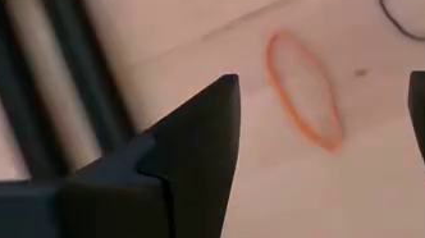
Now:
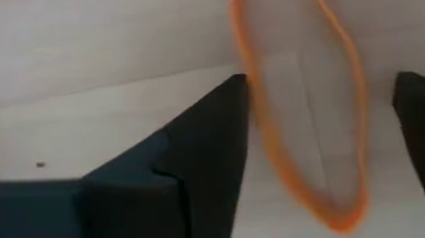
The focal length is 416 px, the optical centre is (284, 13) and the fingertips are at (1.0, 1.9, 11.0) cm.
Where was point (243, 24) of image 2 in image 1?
[271, 67]
